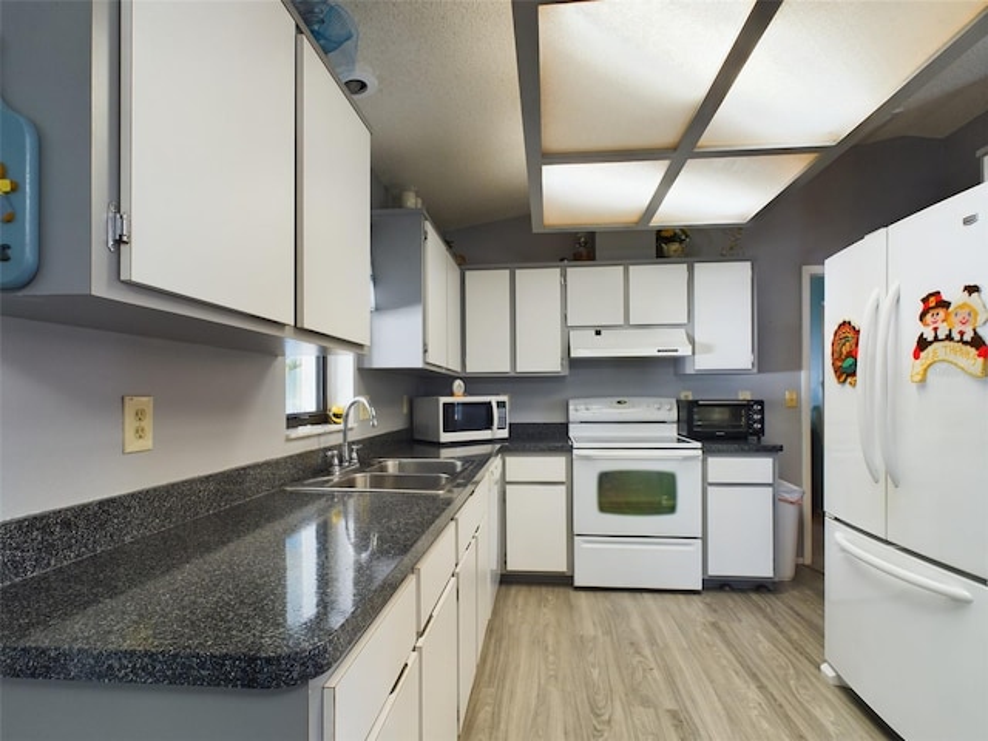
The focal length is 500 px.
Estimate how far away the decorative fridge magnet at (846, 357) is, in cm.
187.9
